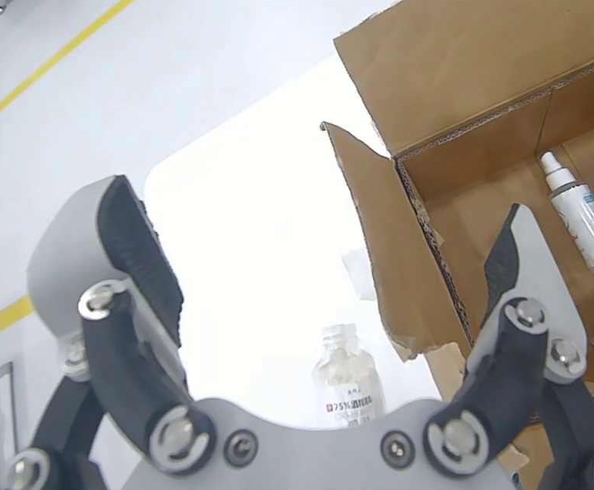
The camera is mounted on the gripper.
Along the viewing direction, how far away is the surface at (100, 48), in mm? 1973
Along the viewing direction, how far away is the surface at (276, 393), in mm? 524
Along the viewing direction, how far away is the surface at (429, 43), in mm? 270
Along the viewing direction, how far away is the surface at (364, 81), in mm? 294
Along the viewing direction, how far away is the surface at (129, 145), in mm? 1700
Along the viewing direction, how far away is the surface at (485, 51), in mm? 270
